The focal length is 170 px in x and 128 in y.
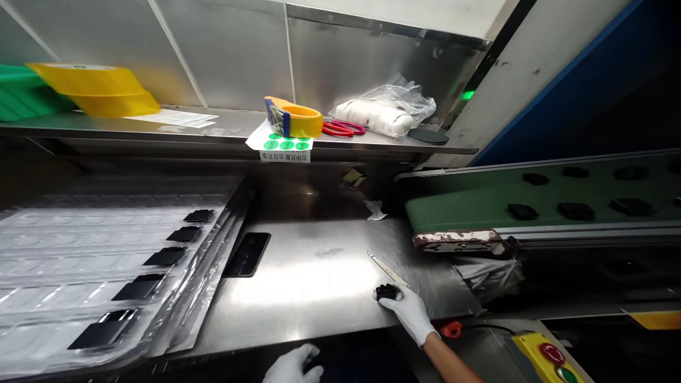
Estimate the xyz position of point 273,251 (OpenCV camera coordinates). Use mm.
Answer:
(-208, 246, 539)

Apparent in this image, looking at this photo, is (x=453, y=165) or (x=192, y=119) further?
(x=453, y=165)

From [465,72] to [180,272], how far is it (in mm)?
879

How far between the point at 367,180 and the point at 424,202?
10.04 inches

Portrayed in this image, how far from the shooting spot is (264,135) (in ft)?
1.068

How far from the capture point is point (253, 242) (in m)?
0.702

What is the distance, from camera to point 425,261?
548 mm

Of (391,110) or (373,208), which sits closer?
(391,110)

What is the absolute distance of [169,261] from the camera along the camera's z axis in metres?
0.352

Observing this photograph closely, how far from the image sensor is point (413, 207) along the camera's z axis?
55.6 cm

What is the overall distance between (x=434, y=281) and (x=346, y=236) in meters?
0.311

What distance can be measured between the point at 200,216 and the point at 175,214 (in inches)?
2.92

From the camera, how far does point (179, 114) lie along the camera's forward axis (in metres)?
0.392

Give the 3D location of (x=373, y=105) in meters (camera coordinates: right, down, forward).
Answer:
(0.082, -0.280, 0.413)

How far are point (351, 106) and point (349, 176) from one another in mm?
328

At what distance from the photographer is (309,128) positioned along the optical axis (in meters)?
0.342

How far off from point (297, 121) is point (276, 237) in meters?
0.481

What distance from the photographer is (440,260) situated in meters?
0.560

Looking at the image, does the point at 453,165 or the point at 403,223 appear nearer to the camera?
the point at 403,223

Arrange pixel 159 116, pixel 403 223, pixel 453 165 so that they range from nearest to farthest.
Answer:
pixel 159 116, pixel 403 223, pixel 453 165

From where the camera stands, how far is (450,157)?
717 millimetres

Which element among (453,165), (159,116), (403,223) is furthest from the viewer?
(453,165)

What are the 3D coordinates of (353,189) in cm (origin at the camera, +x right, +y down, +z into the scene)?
(5.8, -1.3, 73.4)
